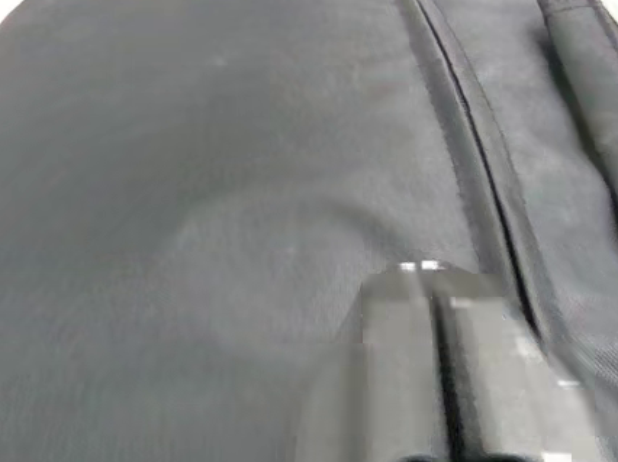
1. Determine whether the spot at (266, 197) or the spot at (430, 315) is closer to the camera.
Pretty sure it's the spot at (430, 315).
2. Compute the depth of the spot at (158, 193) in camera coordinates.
The spot at (158, 193) sits about 15.3 cm away.
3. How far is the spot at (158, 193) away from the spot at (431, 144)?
7.2 cm
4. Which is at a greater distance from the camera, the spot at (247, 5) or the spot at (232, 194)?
The spot at (247, 5) is the more distant one.
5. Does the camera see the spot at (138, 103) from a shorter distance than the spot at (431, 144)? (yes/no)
no
